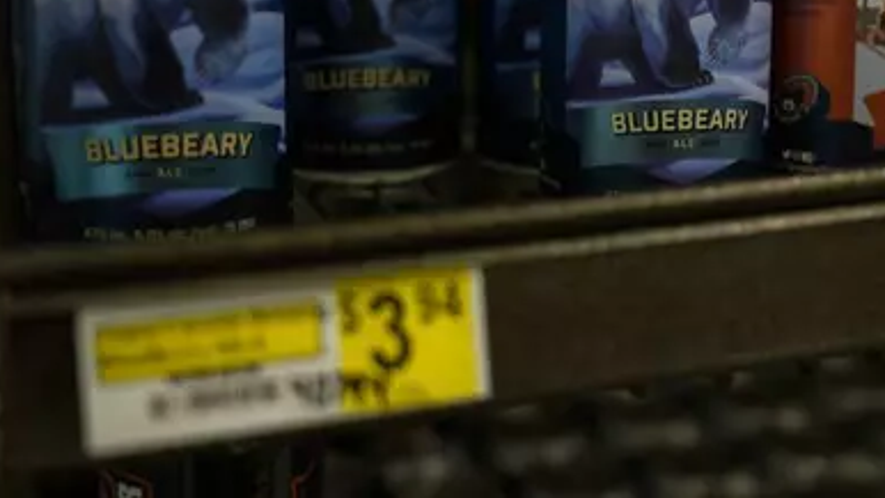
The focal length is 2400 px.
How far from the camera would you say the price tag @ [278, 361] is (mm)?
551
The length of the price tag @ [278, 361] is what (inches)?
3.7
